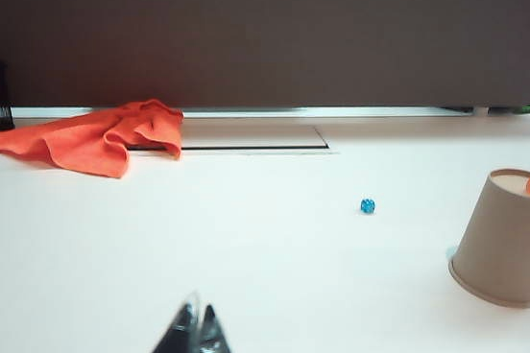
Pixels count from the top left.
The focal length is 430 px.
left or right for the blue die right
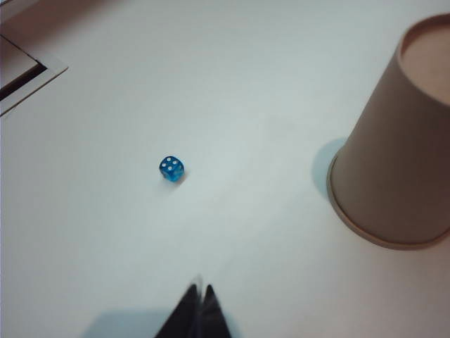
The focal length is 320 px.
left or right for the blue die left
